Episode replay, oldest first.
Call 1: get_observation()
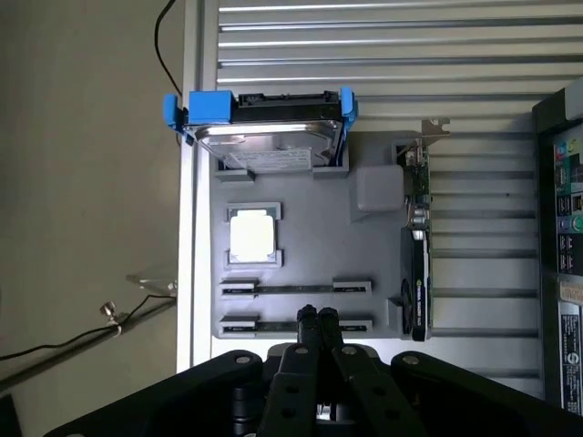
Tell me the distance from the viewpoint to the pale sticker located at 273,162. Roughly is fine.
0.31 m, roughly.
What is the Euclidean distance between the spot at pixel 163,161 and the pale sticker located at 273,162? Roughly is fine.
roughly 1.09 m
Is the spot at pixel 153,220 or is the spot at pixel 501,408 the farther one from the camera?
The farther one is the spot at pixel 153,220.
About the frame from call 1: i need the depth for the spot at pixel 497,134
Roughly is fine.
0.36 m.
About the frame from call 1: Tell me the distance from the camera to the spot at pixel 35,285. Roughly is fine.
The depth is 1.30 m.
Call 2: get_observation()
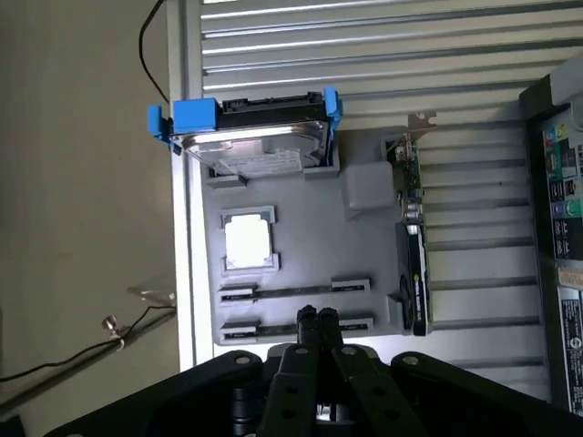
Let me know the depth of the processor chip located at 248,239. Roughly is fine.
The camera is 0.35 m from the processor chip located at 248,239.
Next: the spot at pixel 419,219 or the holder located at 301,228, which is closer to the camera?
The spot at pixel 419,219 is nearer the lens.
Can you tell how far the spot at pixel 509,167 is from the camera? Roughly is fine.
About 0.36 m from the camera.
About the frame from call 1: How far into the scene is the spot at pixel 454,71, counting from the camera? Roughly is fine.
It's 0.37 m away.
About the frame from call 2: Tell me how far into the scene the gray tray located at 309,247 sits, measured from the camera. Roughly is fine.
I'd estimate 0.36 m.
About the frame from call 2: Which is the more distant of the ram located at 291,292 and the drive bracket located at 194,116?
The ram is further away.
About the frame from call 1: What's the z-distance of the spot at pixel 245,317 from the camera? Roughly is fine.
0.36 m from the camera.
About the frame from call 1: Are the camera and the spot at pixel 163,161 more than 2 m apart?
nope
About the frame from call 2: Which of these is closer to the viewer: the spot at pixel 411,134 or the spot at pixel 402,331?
The spot at pixel 411,134 is in front.
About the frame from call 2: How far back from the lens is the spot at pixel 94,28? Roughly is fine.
1.34 m.
